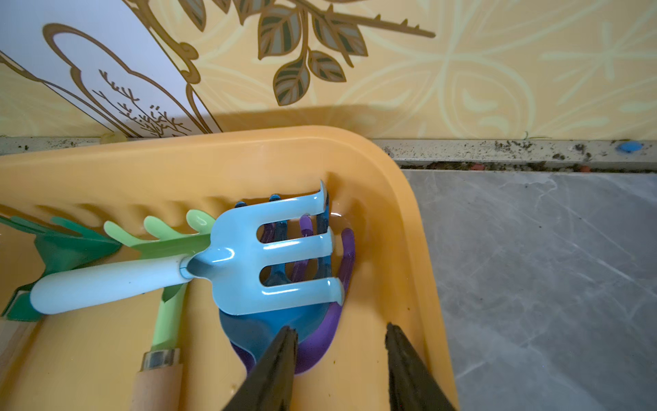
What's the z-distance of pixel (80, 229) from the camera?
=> approximately 16.7 centimeters
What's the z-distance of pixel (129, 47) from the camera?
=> approximately 15.9 centimeters
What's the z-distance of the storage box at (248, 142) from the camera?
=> approximately 12.4 centimeters
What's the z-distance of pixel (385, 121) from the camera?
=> approximately 19.9 centimeters
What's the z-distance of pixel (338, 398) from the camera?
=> approximately 13.5 centimeters
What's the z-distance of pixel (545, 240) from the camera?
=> approximately 15.9 centimeters
